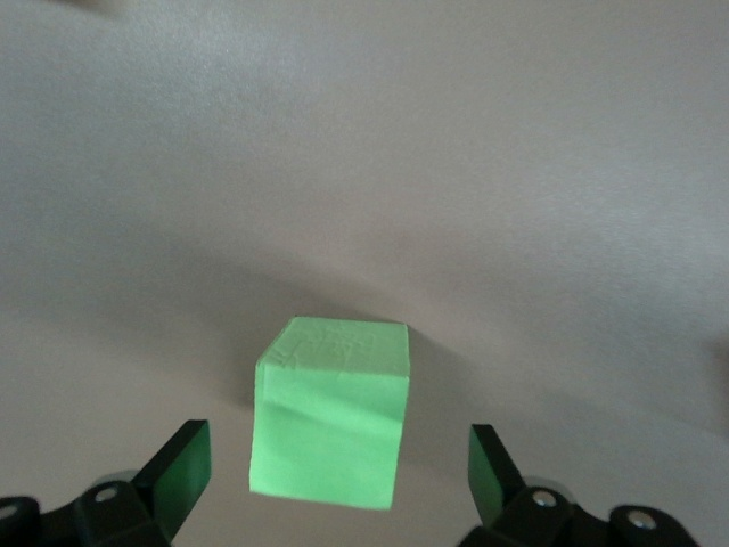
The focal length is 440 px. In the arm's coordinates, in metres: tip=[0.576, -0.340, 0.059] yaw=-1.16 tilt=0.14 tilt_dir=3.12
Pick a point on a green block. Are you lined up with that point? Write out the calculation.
Green block: at (333, 376)
Spot straight below the gripper: (340, 445)
Error right in the picture ≈ -0.002 m
Error up in the picture ≈ 0.027 m
Picture right, in the arm's axes = (cos(yaw), sin(yaw)) = (cos(-1.16), sin(-1.16)) = (0.399, -0.917)
Picture up, in the arm's axes = (-sin(yaw), cos(yaw)) = (0.917, 0.399)
Move = error right · picture right + error up · picture up = -0.002 · (0.399, -0.917) + 0.027 · (0.917, 0.399) = (0.024, 0.013) m
Goal = tip + move = (0.576, -0.340) + (0.024, 0.013) = (0.600, -0.327) m
Distance to move = √(0.024² + 0.013²) = 0.027 m
Lined up (within 0.02 m)? 0.027 ≥ 0.02, so no
